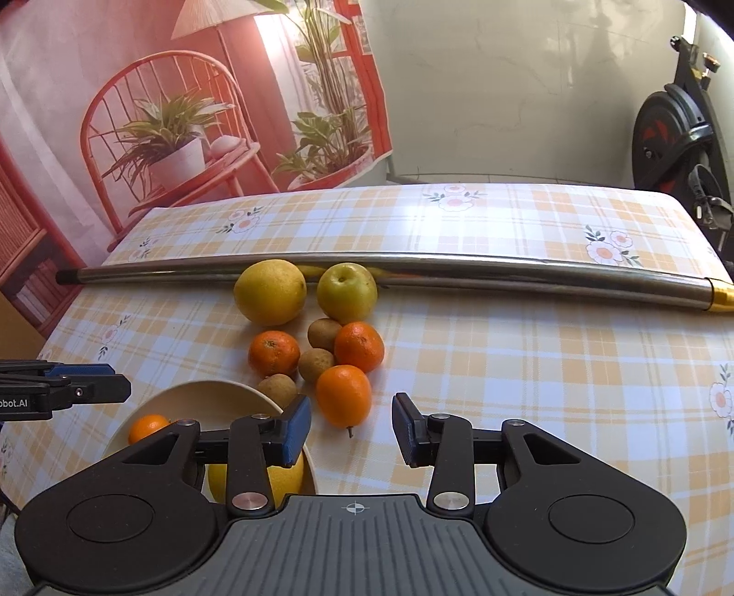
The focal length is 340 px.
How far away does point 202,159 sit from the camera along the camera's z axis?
0.703 metres

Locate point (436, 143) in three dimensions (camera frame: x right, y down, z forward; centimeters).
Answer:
(33.2, -69.5, 118.8)

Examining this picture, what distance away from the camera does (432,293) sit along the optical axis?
0.277m

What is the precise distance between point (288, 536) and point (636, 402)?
24.1 centimetres

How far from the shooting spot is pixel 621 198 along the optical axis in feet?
1.006

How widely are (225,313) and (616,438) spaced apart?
0.347 meters

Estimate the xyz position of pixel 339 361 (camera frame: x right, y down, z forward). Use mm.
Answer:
(-9, 28, 235)

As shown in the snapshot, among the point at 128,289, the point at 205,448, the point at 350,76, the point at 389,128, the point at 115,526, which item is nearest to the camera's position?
the point at 115,526

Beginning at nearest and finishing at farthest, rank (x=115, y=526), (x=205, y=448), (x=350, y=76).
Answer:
1. (x=115, y=526)
2. (x=205, y=448)
3. (x=350, y=76)

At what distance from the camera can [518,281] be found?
24.2 cm

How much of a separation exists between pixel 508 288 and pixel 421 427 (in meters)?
0.186

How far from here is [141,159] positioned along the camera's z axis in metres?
0.599

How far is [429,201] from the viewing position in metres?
0.368

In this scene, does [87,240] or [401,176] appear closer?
[87,240]

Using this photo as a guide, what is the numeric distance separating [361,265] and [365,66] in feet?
3.150

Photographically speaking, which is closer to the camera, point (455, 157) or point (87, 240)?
point (87, 240)

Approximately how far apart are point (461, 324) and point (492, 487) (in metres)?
0.124

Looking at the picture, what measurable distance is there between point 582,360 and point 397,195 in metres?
0.282

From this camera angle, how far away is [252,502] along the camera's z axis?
5.7cm

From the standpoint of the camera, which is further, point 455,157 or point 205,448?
point 455,157

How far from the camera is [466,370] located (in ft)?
0.742

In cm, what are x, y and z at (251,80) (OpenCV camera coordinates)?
(-25.3, -60.4, 67.6)

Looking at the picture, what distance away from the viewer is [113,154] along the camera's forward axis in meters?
0.542
